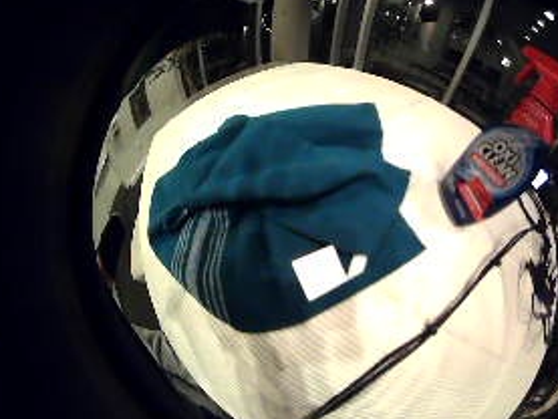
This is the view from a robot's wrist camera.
Q: Which one is more in the foreground, point [315, 264] or point [323, 79]?
A: point [315, 264]
Q: Which of these two is further from the camera: point [337, 250], point [355, 142]?
A: point [355, 142]
Q: does point [252, 178] exceed 400 mm in distance from the camera
A: Nope
